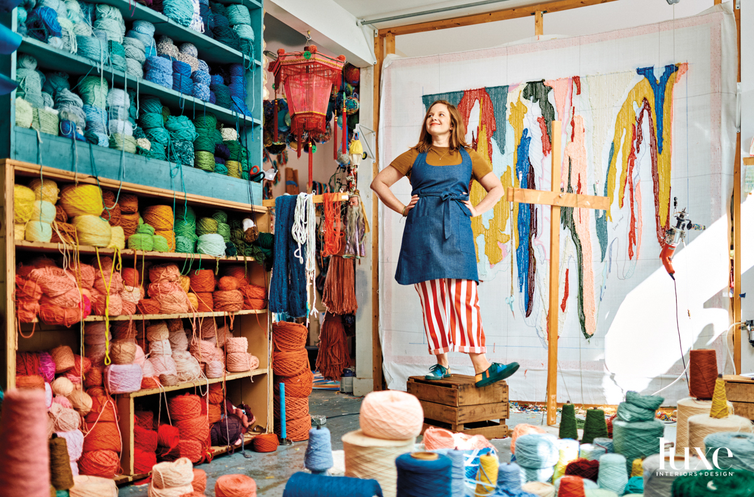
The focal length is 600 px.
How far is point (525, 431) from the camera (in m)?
2.61
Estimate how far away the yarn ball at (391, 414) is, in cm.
162.6
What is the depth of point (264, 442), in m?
3.04
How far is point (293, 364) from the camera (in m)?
3.31
